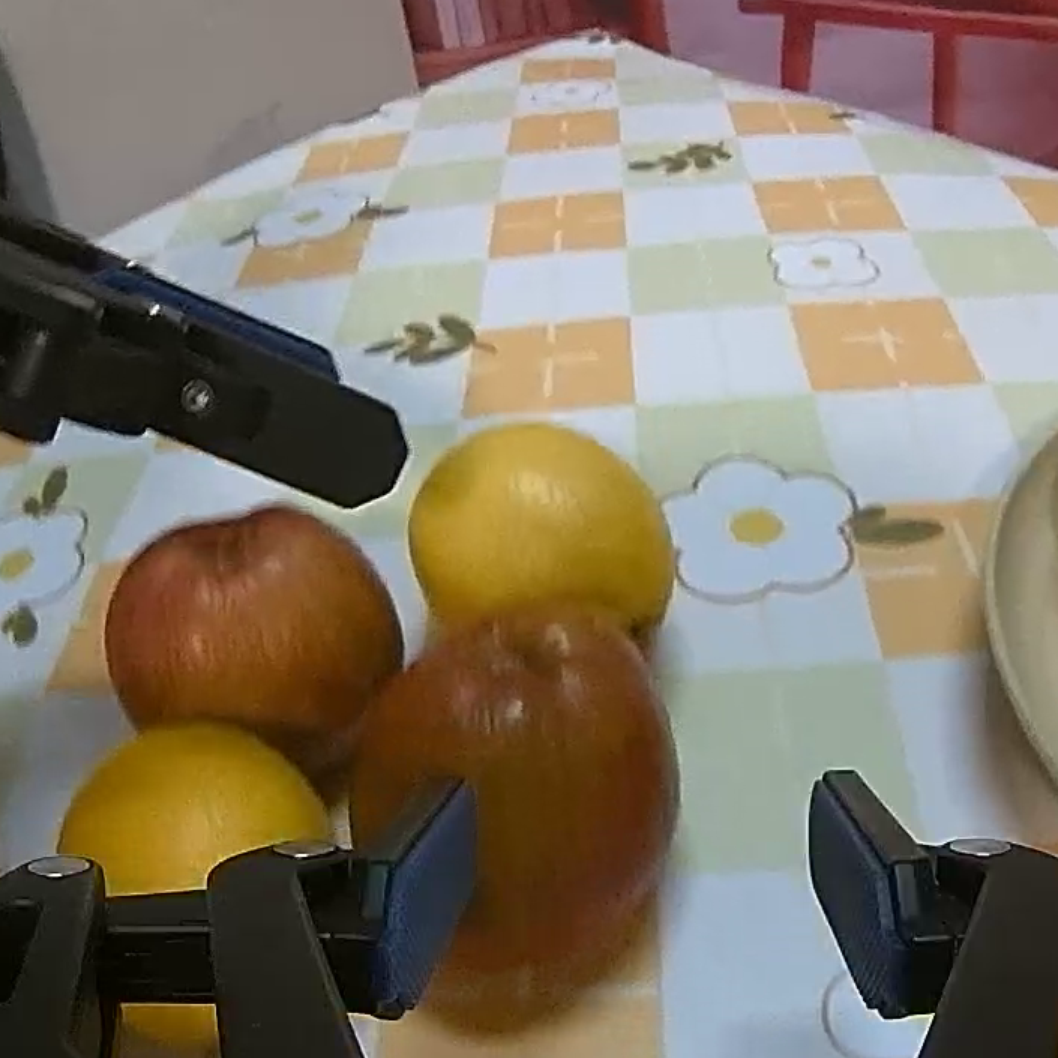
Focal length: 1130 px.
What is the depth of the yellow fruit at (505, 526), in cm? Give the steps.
Real size ≈ 5.7 cm
Edges: (408, 521), (672, 537)
Size in pixels = √((672 - 408)² + (537 - 521)²) = 264 px
Depth = focal length · real size / size in pixels = 1130 · 5.7 / 264 = 24.4 cm
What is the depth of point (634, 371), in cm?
35.7
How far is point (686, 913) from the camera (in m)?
0.211
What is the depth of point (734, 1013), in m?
0.193
